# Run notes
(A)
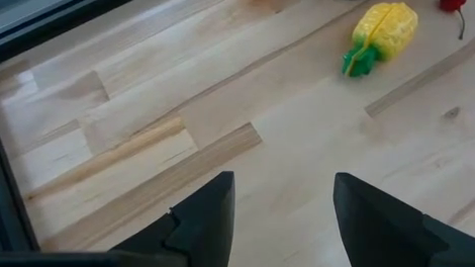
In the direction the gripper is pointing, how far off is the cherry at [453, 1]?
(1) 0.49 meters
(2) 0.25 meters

2

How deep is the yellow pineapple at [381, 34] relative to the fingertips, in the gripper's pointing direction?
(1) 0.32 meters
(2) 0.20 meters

2

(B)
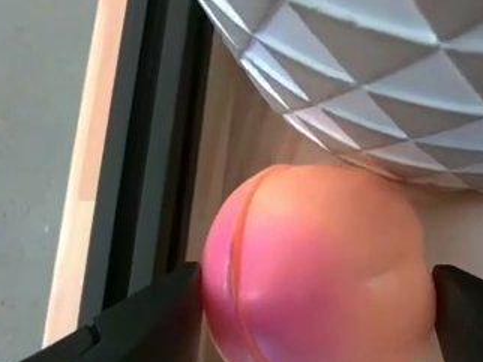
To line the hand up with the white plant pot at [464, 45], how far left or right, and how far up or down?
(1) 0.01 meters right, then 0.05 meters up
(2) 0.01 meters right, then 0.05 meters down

1

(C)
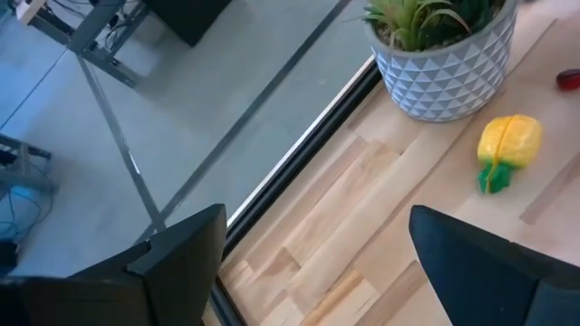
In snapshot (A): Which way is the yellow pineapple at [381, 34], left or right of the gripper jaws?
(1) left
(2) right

2

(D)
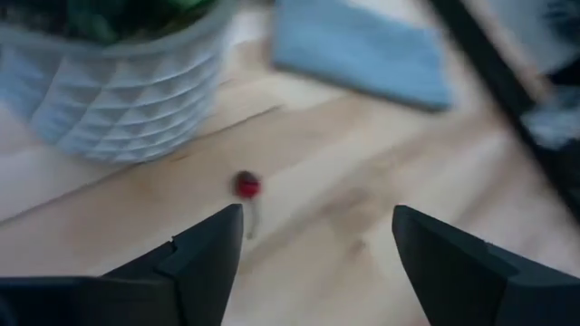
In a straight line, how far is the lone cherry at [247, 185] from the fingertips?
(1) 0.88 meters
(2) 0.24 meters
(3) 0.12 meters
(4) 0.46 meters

3

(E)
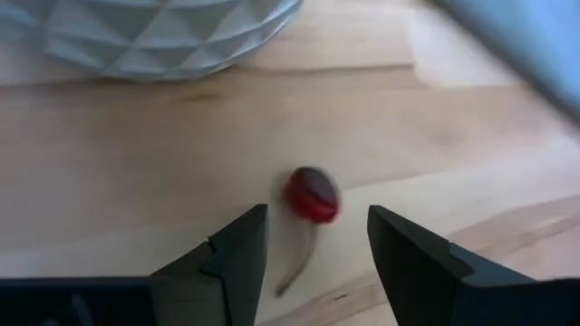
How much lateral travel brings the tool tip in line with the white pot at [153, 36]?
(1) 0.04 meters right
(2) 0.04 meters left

2

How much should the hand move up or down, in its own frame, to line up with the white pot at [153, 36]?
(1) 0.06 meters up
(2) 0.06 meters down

1

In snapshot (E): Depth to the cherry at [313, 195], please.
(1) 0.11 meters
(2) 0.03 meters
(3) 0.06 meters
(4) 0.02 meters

1

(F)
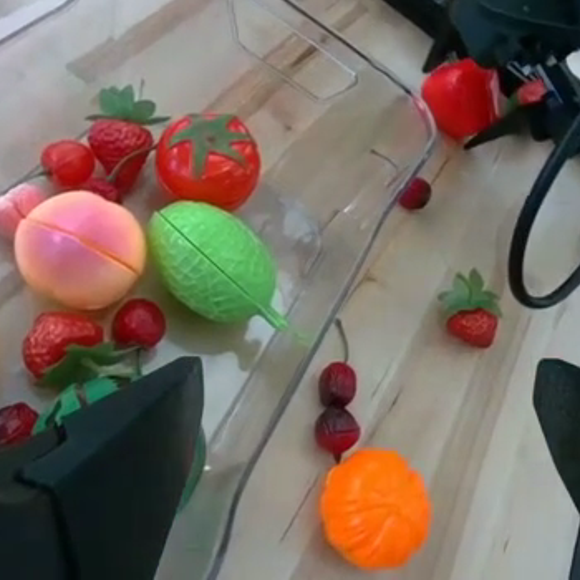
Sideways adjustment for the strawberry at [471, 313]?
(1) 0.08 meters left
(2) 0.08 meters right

2

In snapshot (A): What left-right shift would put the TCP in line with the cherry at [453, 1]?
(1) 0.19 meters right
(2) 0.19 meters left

1

